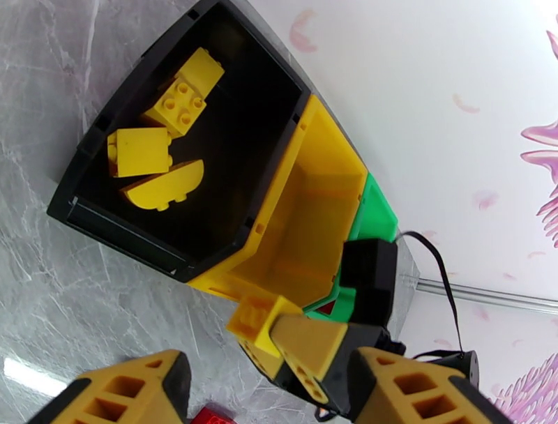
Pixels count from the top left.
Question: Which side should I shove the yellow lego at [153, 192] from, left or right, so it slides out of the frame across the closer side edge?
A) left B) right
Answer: B

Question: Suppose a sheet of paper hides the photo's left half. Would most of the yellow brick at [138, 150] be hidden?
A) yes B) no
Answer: A

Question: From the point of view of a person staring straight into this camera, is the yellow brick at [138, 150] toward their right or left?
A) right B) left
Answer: A

